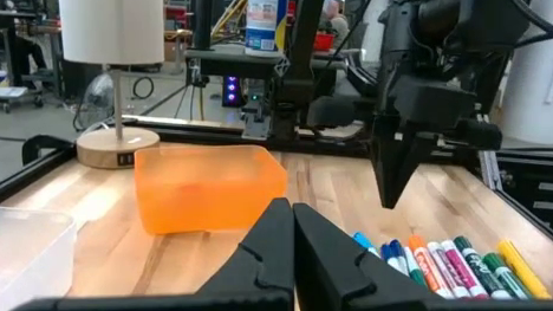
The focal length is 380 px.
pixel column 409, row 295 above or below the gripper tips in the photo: Below
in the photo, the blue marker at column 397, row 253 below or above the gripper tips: Below
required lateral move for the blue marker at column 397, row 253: Right
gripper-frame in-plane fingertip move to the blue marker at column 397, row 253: 0.120 metres to the right, 0.161 metres down
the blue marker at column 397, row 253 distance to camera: 0.365 metres
